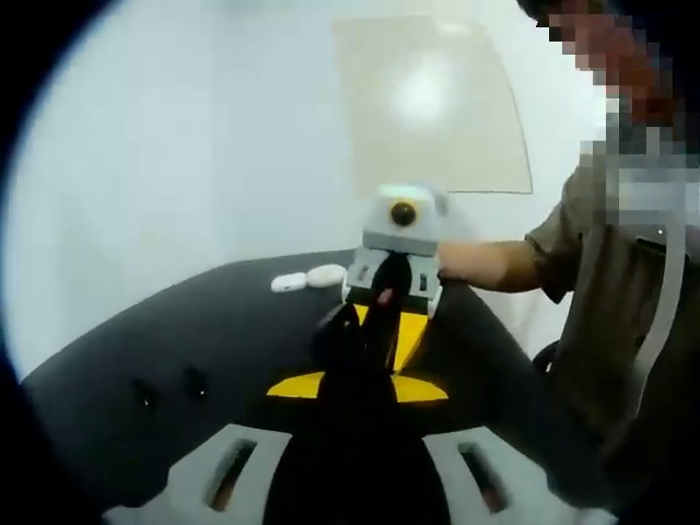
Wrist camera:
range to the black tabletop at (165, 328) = 9.1 in.
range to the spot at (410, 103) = 22.1 in.
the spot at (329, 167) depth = 25.2 in.
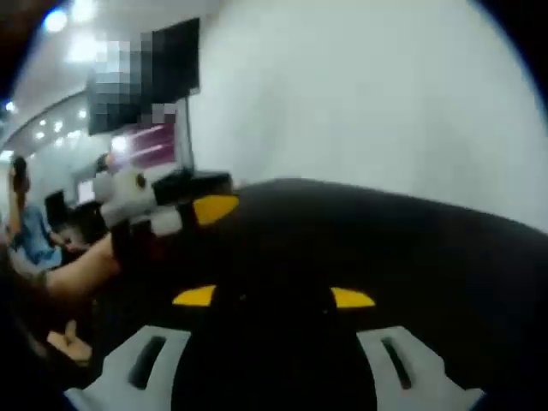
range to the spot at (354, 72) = 16.5 in.
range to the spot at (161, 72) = 16.4 in.
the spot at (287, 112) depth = 28.1 in.
